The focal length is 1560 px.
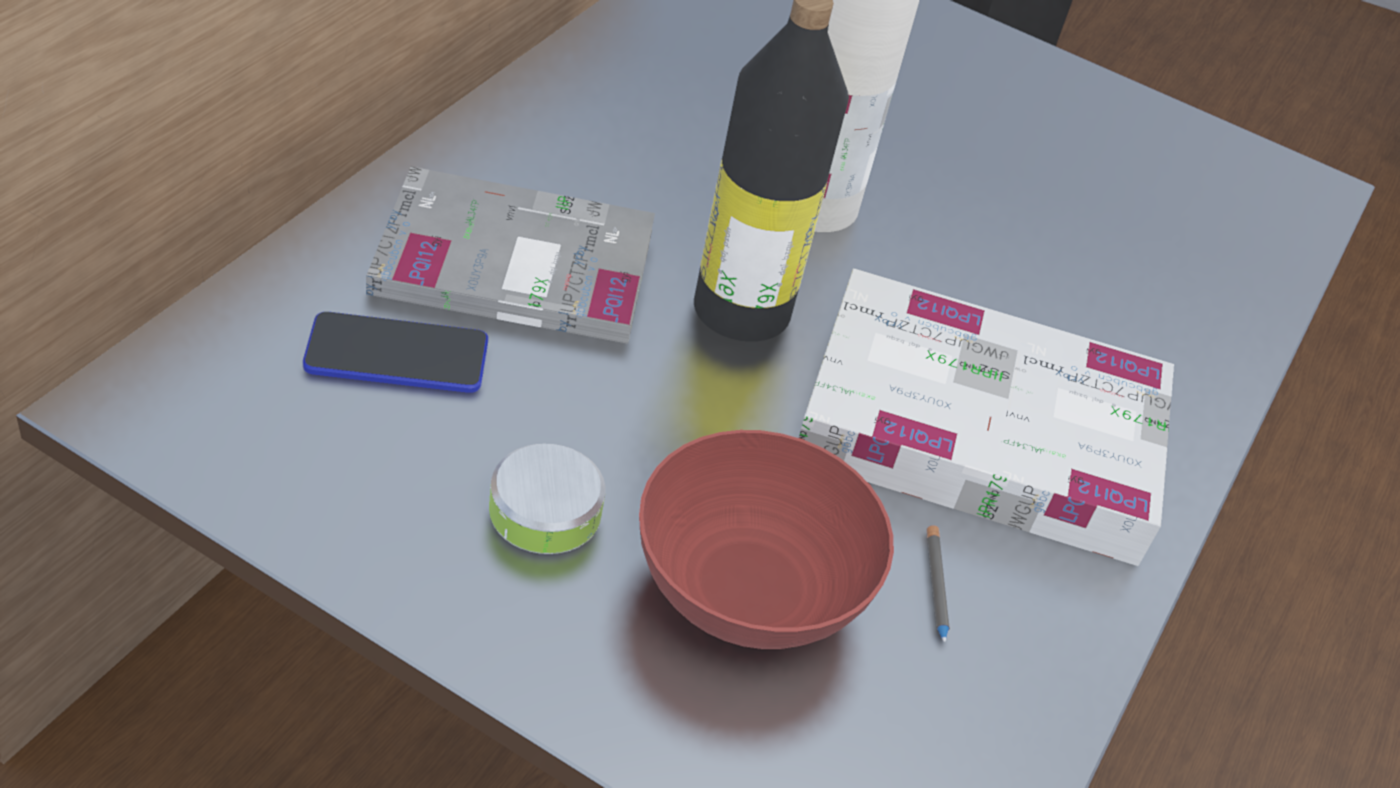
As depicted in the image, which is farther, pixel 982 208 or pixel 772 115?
pixel 982 208

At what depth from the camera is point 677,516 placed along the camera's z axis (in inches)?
45.78

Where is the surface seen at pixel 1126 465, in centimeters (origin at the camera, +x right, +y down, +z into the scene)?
(33.8, 5.7, 123.6)

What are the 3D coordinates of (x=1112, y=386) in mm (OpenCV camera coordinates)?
(344, -6, 1299)

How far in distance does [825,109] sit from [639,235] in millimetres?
264

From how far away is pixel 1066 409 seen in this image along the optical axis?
1271 millimetres

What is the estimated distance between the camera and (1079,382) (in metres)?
1.297

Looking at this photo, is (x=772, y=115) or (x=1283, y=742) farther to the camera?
(x=1283, y=742)

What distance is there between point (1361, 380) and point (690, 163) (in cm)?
139.8

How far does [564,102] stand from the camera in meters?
1.547

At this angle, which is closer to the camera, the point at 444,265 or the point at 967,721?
the point at 967,721

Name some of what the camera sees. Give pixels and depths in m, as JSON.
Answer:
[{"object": "box", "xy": [995, 416], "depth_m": 1.253}, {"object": "can", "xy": [546, 498], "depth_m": 1.143}]

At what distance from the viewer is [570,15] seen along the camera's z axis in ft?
6.453

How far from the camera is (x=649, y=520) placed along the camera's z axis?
3.702 ft

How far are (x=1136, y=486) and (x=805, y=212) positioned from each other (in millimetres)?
339

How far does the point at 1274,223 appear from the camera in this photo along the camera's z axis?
1587 millimetres

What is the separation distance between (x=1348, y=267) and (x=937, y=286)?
1481mm

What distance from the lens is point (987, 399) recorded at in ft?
4.151
